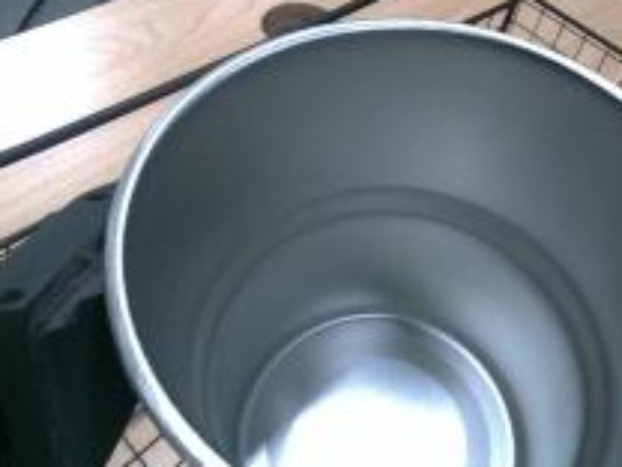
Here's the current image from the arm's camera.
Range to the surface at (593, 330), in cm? 9.6 centimetres.
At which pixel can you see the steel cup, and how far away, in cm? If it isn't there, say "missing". (426, 312), 11.9 centimetres
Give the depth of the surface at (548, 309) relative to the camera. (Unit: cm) 10.4 centimetres.
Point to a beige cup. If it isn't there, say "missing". missing
